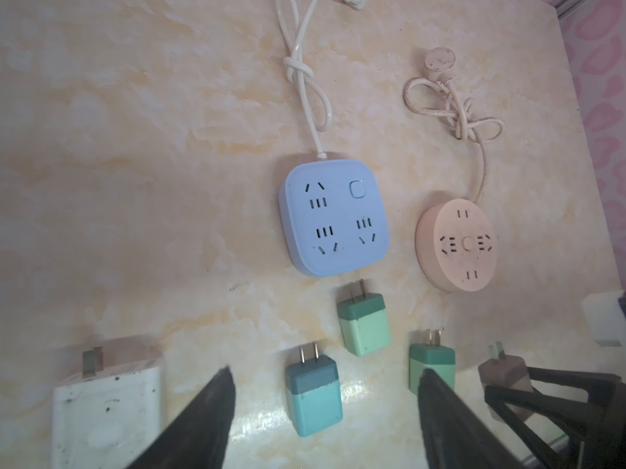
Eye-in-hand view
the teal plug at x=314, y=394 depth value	21 centimetres
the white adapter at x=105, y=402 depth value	16 centimetres
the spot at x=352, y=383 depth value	25 centimetres
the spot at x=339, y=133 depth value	29 centimetres
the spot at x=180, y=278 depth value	22 centimetres
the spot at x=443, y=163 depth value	34 centimetres
